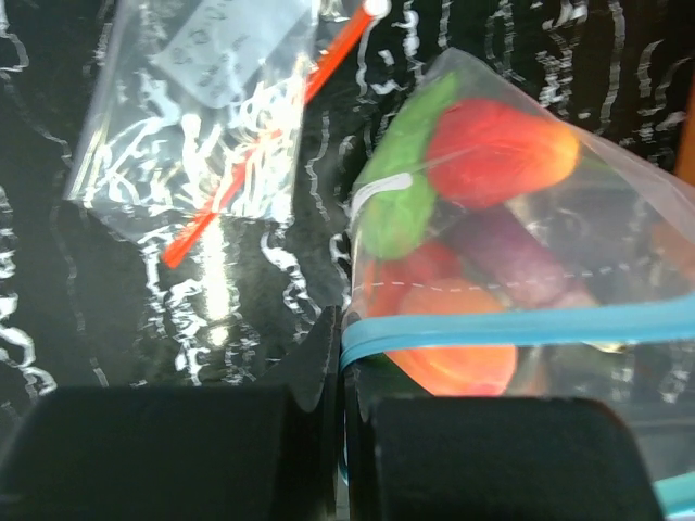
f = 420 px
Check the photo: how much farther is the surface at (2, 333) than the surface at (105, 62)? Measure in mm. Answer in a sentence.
Relative to the surface at (105, 62), the surface at (2, 333) is further back by 52 mm.
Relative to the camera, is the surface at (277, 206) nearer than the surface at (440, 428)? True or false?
false
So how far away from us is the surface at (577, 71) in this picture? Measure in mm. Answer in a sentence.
The surface at (577, 71) is at a depth of 321 mm.
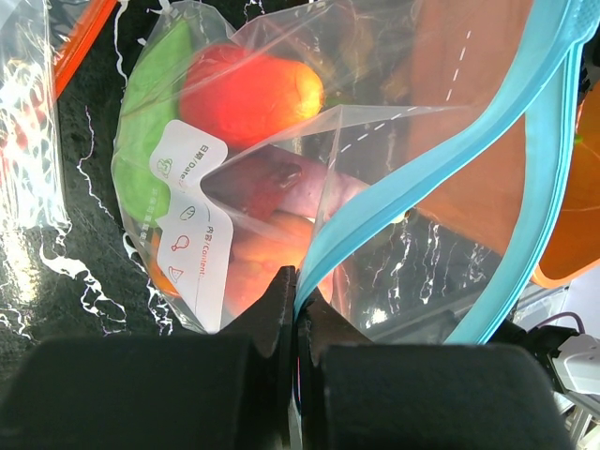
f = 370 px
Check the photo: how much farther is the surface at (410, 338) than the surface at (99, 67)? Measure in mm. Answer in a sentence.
Relative to the surface at (99, 67), the surface at (410, 338) is further back by 289 mm.
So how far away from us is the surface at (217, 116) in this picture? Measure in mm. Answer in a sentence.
The surface at (217, 116) is at a depth of 225 mm.
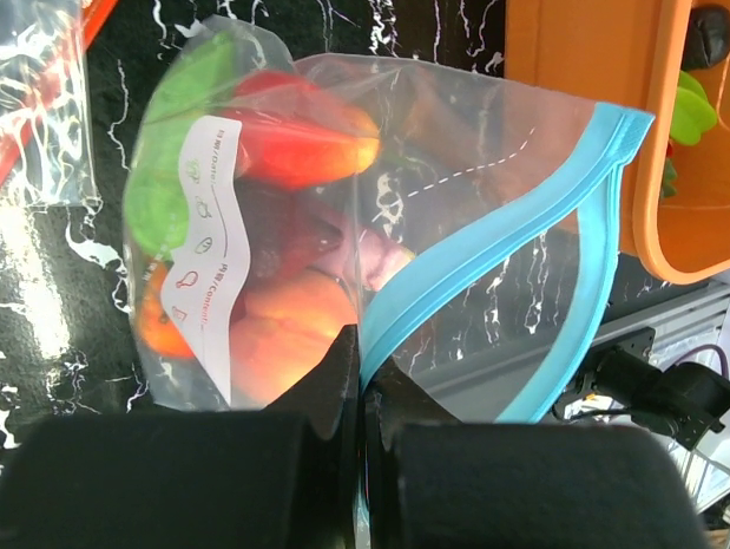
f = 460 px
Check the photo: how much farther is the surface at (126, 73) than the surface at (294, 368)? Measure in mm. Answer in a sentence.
Relative to the surface at (294, 368), the surface at (126, 73) is further back by 46 mm.
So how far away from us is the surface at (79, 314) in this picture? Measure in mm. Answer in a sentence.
The surface at (79, 314) is at a depth of 301 mm.
